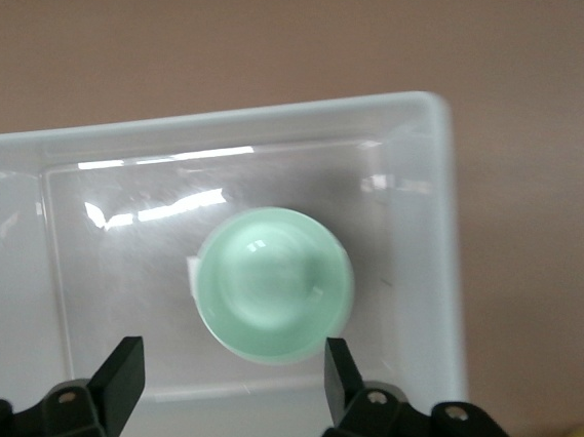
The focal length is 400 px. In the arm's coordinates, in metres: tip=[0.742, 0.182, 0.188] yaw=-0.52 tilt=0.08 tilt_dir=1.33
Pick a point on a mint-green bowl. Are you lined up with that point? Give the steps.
Mint-green bowl: pixel (274, 276)
Spot straight below the gripper: (252, 285)
Error right in the picture: about 0.021 m
Error up in the picture: about 0.008 m
Picture right, in the arm's axes = (cos(yaw), sin(yaw)) = (cos(-0.52), sin(-0.52)) = (0.868, -0.497)
Picture up, in the arm's axes = (-sin(yaw), cos(yaw)) = (0.497, 0.868)
Move = error right * picture right + error up * picture up = 0.021 * (0.868, -0.497) + 0.008 * (0.497, 0.868) = (0.022, -0.003) m
Goal = tip + move = (0.742, 0.182) + (0.022, -0.003) = (0.764, 0.179) m
Distance to move = sqrt(0.022^2 + (-0.003)^2) = 0.022 m
Lined up (within 0.02 m)? 0.022 >= 0.02, so no
